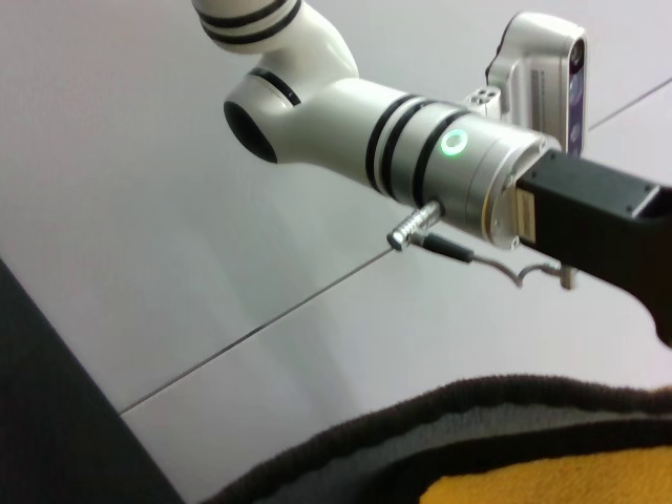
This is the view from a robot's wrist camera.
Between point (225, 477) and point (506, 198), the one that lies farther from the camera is point (225, 477).
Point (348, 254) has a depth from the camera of 53.3 cm.
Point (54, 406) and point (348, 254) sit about 25.2 cm from each other.
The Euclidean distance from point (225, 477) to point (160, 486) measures 5.5 cm.
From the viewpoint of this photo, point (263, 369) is 54.3 cm away.
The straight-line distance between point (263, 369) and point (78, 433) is 14.9 cm.
